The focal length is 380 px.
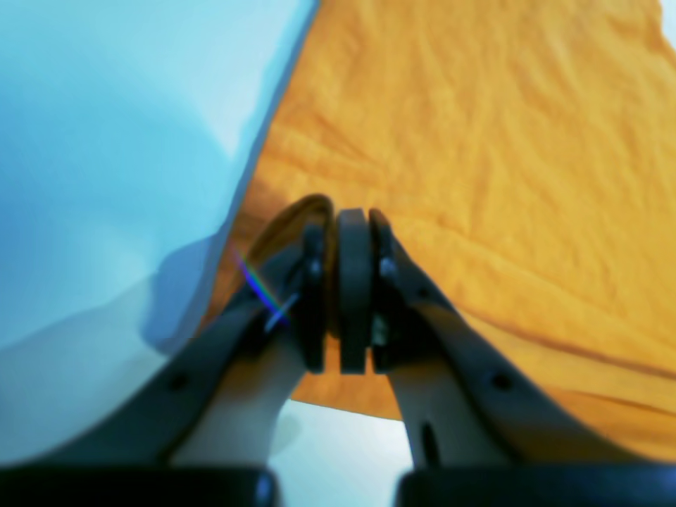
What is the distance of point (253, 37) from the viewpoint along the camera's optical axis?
0.489 ft

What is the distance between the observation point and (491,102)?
202 mm

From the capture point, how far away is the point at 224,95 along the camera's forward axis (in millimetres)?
146

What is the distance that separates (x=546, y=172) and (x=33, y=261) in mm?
247

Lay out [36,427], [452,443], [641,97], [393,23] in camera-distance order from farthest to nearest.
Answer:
[641,97], [393,23], [36,427], [452,443]

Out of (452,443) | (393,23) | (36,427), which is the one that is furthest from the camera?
(393,23)

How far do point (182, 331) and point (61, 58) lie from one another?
9.9 cm

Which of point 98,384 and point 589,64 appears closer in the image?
point 98,384

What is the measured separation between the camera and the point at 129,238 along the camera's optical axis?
0.133m

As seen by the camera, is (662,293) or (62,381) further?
(662,293)

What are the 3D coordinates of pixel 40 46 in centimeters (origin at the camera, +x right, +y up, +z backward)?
(-9.5, 6.6, -12.2)

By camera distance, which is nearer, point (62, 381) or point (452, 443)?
point (452, 443)

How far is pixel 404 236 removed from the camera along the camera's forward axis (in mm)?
185

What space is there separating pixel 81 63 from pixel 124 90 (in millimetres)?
14

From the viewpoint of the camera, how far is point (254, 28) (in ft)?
0.489

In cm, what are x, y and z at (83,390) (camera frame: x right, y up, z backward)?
(-8.6, -4.6, -12.9)

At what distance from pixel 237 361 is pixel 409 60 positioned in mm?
163

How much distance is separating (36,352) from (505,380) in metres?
0.140

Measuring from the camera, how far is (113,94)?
0.131m

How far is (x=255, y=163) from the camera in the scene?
152 millimetres

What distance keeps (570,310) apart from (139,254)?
241 mm

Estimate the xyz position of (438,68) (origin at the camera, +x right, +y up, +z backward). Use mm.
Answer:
(49, 90, -186)

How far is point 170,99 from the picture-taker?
0.138 meters
